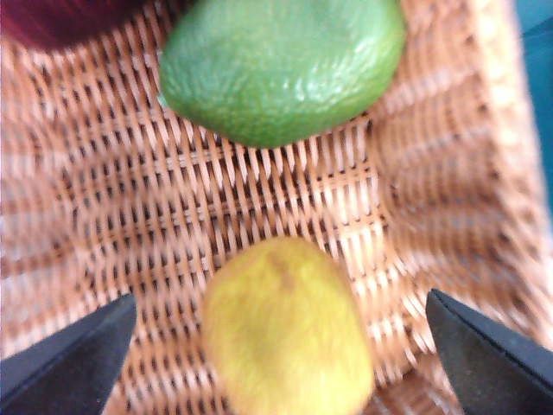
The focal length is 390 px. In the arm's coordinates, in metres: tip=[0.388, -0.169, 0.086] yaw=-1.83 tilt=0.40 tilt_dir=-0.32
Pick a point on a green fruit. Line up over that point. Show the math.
Green fruit: at (268, 73)
Going straight down, the gripper lands at: (285, 299)
Error right in the picture ≈ -0.006 m
Error up in the picture ≈ 0.072 m
Picture right, in the arm's axes = (cos(yaw), sin(yaw)) = (cos(-1.83), sin(-1.83)) = (-0.256, -0.967)
Picture up, in the arm's axes = (-sin(yaw), cos(yaw)) = (0.967, -0.256)
Move = error right × picture right + error up × picture up = -0.006 × (-0.256, -0.967) + 0.072 × (0.967, -0.256) = (0.071, -0.013) m
Target = tip + move = (0.388, -0.169) + (0.071, -0.013) = (0.459, -0.182) m
Length of the move = √(0.071² + (-0.013)²) = 0.072 m
Lined up already (within 0.02 m)? 0.072 ≥ 0.02, so no
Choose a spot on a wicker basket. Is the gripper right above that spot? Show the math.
Wicker basket: at (125, 198)
Going straight down, the gripper lands at: (285, 299)
Error right in the picture ≈ -0.068 m
Error up in the picture ≈ 0.037 m
Picture right, in the arm's axes = (cos(yaw), sin(yaw)) = (cos(-1.83), sin(-1.83)) = (-0.256, -0.967)
Picture up, in the arm's axes = (-sin(yaw), cos(yaw)) = (0.967, -0.256)
Move = error right × picture right + error up × picture up = -0.068 × (-0.256, -0.967) + 0.037 × (0.967, -0.256) = (0.053, 0.056) m
Target = tip + move = (0.388, -0.169) + (0.053, 0.056) = (0.441, -0.113) m
Length of the move = √(0.053² + 0.056²) = 0.077 m
Lined up (within 0.02 m)? 0.077 ≥ 0.02, so no
